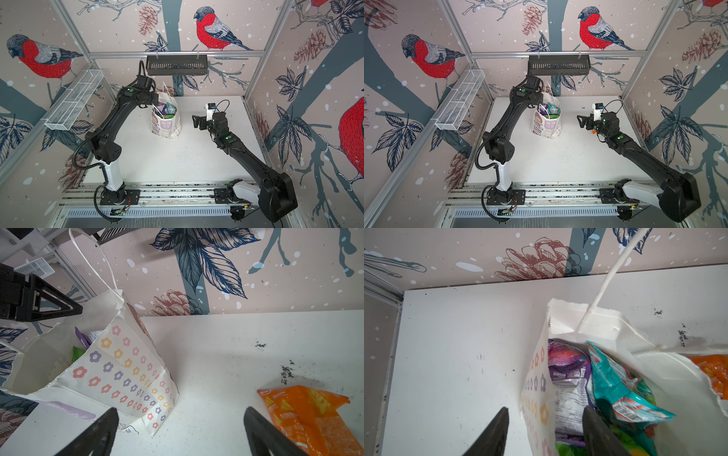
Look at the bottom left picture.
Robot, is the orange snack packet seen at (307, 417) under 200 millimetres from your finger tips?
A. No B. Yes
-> A. No
